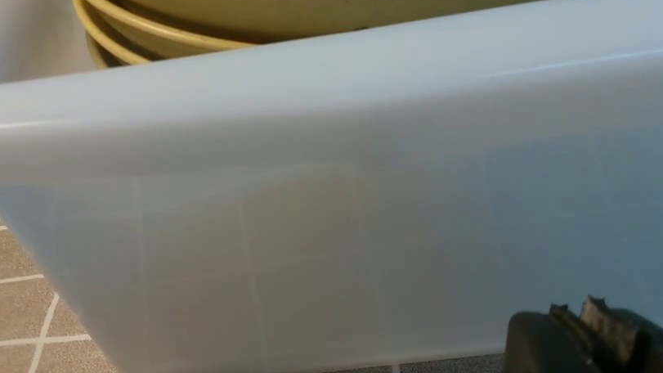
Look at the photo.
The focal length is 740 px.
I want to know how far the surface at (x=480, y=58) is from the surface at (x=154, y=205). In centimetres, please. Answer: 9.6
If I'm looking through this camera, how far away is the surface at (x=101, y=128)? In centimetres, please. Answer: 16.1
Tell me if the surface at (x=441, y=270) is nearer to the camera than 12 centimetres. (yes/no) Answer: No.
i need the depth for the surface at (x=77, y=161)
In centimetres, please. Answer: 16.5
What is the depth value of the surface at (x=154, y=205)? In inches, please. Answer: 8.0
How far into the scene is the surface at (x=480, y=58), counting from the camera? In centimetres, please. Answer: 16.1
